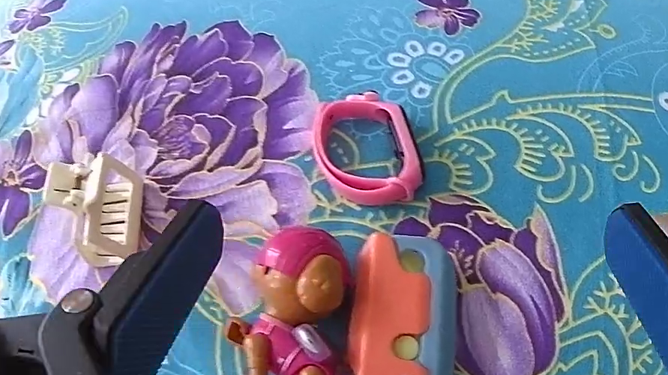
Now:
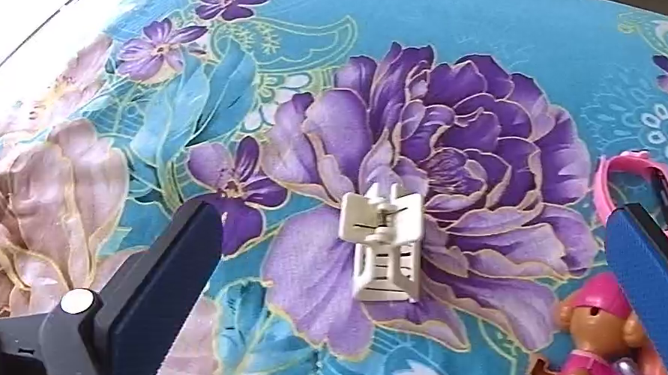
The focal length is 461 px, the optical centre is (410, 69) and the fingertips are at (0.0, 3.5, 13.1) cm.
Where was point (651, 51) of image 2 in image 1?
out of view
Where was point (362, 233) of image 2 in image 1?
[60, 197]
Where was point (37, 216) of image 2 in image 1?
out of view
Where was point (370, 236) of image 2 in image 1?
[66, 198]
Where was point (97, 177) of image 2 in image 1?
out of view
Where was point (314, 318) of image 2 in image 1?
[60, 285]
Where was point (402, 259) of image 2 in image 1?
[113, 223]
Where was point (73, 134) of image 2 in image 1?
out of view
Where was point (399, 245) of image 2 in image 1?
[94, 207]
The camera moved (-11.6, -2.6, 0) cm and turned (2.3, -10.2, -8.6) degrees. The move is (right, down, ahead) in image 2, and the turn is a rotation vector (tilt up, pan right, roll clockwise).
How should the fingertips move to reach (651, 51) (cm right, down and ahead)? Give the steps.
Match in image 1: out of view, so can't triangulate
Depth by eye ~ 32.0 cm
Right of the camera ~ 18.5 cm
Down from the camera ~ -1.4 cm
Offset = (right, down, depth) - fingertips = (18.5, -1.4, 32.0) - (0.0, 3.5, 13.1) = (18.5, -4.9, 18.9) cm
Is that point where the fingertips would close? no
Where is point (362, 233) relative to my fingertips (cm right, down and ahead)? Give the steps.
Match in image 1: (60, 197)
Lens distortion: too large to triangulate
Depth by eye ~ 18.3 cm
Right of the camera ~ -2.0 cm
Down from the camera ~ 6.8 cm
Offset = (right, down, depth) - fingertips = (-2.0, 6.8, 18.3) - (0.0, 3.5, 13.1) = (-2.0, 3.3, 5.2) cm
Is that point where the fingertips would close? no
